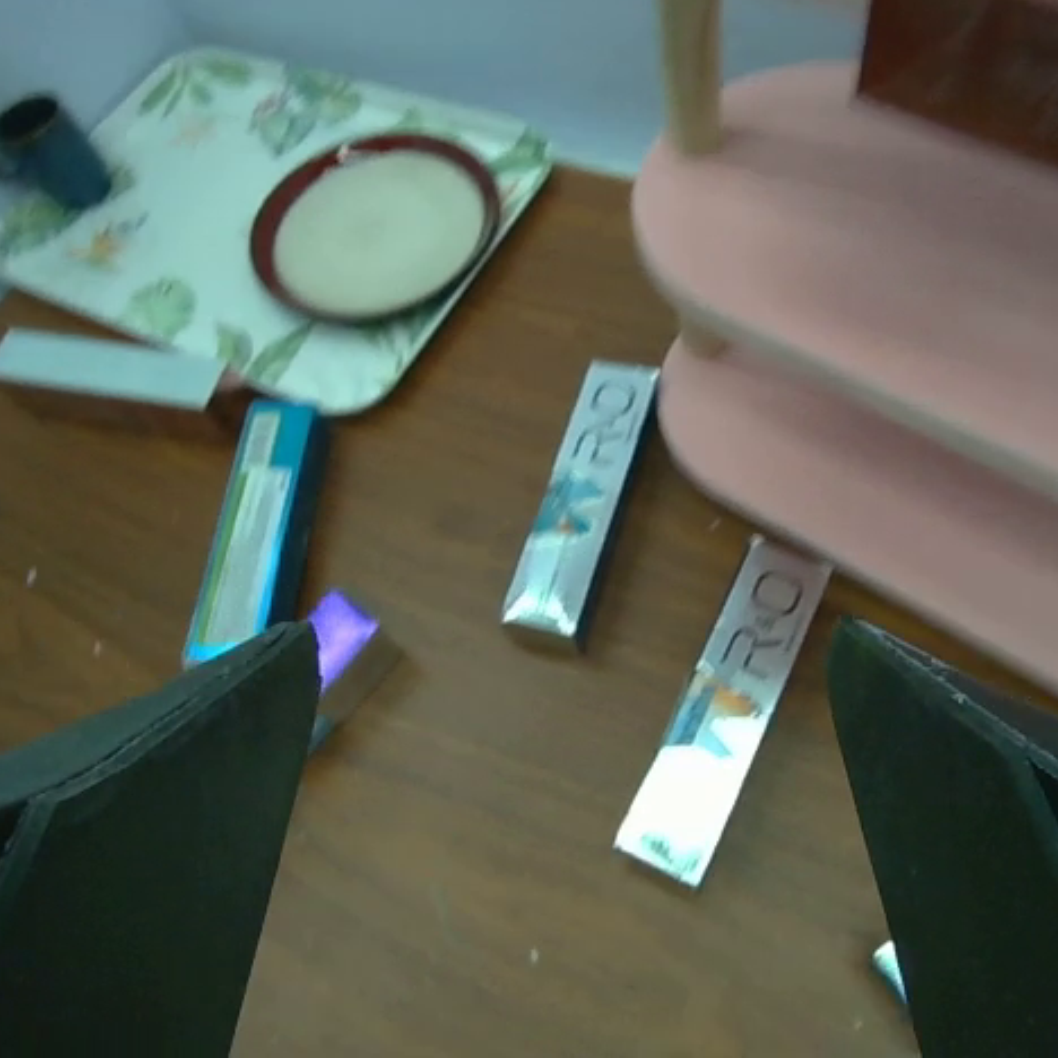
Query: The silver carton near [674, 826] — how wide is it in reality in centimetres? Return JSON.
Result: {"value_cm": 4.7}
Query: which one closer to camera, the red-rimmed plate or the teal-blue carton near [272, 498]? Return JSON.
Result: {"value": "teal-blue carton"}
Query: How long is the silver carton near [674, 826], measured along its longest visible side in centimetres? Return JSON.
Result: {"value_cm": 18.7}
